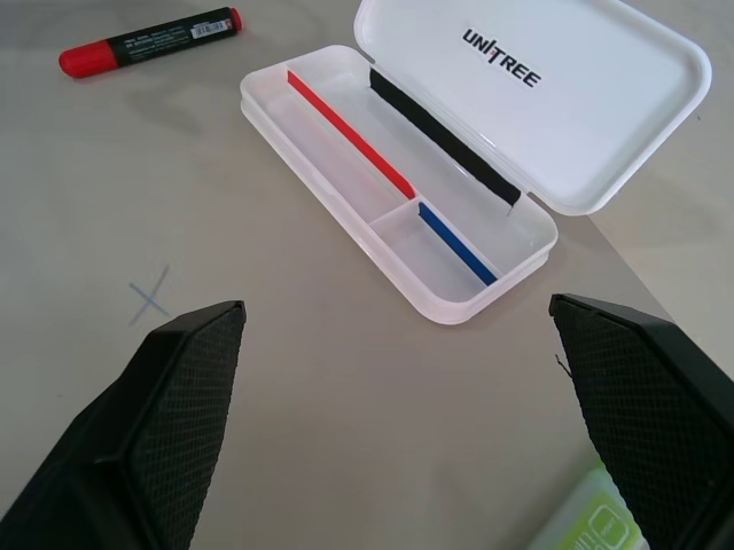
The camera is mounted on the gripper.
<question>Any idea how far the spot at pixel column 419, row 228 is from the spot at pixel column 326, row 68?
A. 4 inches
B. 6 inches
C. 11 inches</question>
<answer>B</answer>
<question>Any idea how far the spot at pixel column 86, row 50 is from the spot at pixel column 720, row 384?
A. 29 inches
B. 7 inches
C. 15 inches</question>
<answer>C</answer>
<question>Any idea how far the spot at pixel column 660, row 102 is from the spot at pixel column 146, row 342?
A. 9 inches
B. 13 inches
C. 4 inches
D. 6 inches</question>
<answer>A</answer>
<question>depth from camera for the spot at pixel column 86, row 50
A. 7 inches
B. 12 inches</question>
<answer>B</answer>
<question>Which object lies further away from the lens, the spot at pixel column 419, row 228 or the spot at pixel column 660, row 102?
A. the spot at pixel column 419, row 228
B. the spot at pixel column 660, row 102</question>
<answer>A</answer>
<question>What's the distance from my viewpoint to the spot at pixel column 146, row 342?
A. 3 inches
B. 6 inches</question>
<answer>A</answer>
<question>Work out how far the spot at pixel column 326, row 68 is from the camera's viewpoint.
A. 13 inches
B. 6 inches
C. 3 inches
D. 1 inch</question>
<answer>A</answer>
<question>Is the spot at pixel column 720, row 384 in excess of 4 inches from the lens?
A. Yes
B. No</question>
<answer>B</answer>
